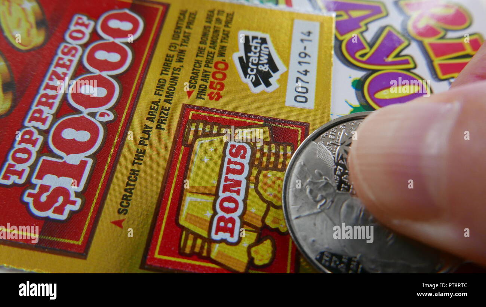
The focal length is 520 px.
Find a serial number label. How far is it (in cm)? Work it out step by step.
Pixel: (303, 64)
Edge pixels: (299, 107), (306, 21)
Apparent size = √((306 - 299)² + (107 - 21)²) = 86 px
Real size ≈ 1.4 cm
Distance from the camera = focal length × real size / apparent size = 520 × 1.4 / 86 = 8.5 cm
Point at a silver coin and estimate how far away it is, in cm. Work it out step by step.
Pixel: (343, 212)
Edge pixels: (297, 150), (390, 272)
Apparent size = √((390 - 297)² + (272 - 150)²) = 153 px
Real size ≈ 2.0 cm
Distance from the camera = focal length × real size / apparent size = 520 × 2.0 / 153 = 6.8 cm
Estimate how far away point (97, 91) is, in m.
0.079
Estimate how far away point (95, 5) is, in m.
0.088
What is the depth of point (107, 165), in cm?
7.3
